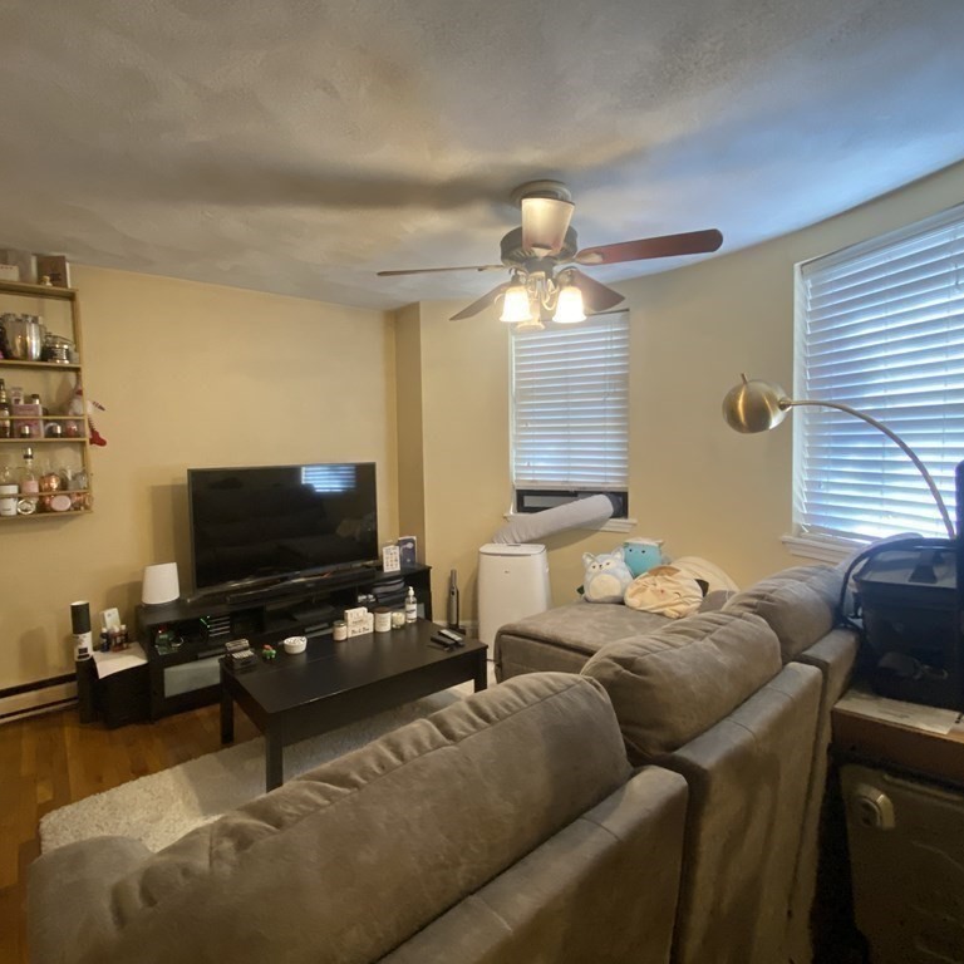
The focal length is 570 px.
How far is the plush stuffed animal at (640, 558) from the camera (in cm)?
332.2
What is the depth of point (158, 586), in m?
3.02
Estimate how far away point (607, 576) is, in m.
3.17
